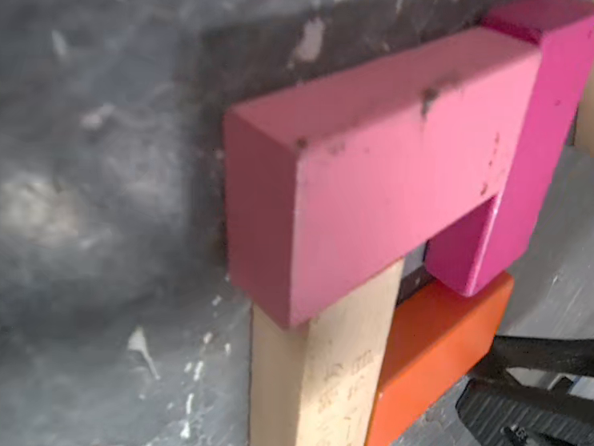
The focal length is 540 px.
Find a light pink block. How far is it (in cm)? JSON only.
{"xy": [359, 157], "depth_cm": 7.1}
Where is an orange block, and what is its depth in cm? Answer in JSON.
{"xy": [444, 324], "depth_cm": 13.2}
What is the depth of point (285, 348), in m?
0.091
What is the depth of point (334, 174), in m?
0.069
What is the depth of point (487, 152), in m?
0.099
